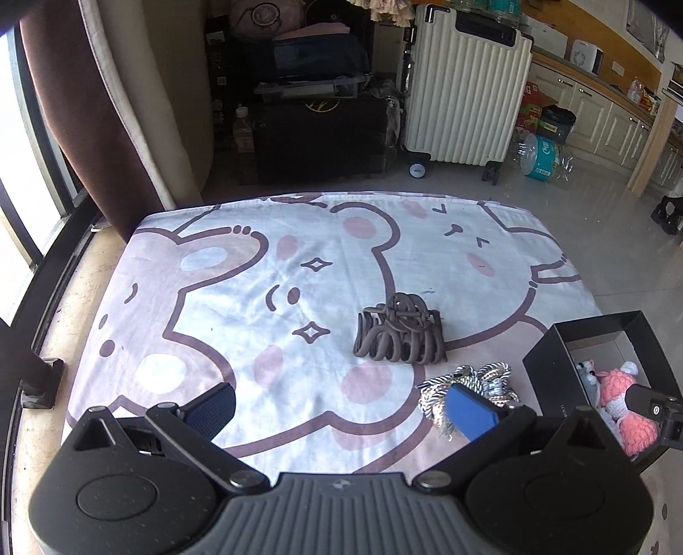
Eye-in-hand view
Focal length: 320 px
Which has the larger depth value, the surface at [353, 173] or the surface at [95, 147]?
surface at [353, 173]

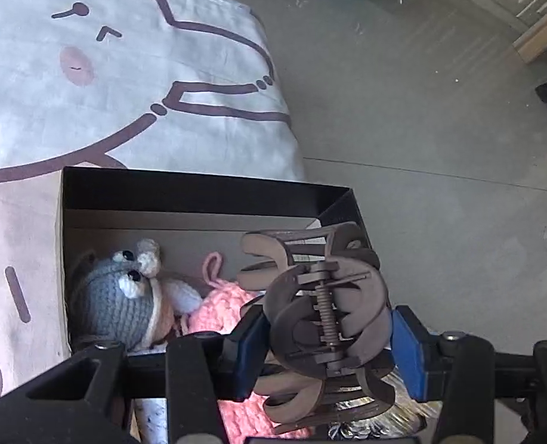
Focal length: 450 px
Which has the larger depth value, the surface at [321, 386] or the surface at [383, 212]?
surface at [383, 212]

